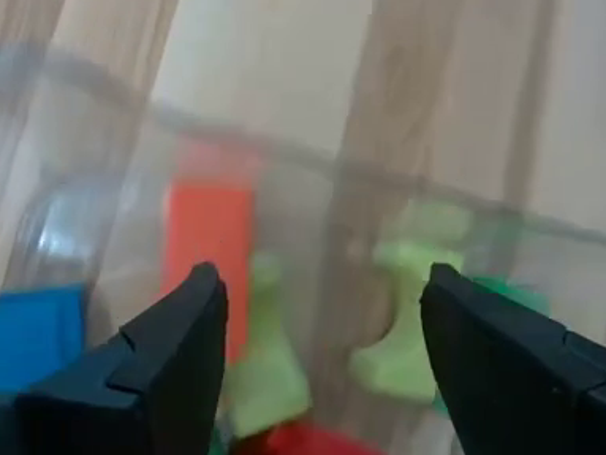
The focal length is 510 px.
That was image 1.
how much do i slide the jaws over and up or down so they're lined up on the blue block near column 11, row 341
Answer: 10.4 centimetres to the left, 5.2 centimetres down
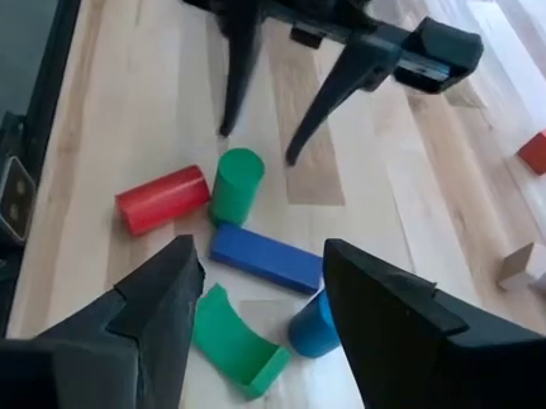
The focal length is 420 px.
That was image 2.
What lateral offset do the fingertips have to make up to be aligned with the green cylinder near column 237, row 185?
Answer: 0.3 centimetres to the left
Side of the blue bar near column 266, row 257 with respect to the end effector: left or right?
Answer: right
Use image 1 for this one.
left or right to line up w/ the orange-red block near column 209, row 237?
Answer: left
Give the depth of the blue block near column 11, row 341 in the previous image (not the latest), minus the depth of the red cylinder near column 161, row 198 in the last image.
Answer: -9.4 centimetres
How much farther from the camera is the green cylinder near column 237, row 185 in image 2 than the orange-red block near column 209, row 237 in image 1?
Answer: 5.6 centimetres
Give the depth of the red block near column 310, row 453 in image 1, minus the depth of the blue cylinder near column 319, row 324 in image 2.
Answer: -3.0 centimetres
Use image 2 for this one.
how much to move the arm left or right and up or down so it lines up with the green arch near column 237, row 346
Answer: 0.3 centimetres to the left, 12.3 centimetres down
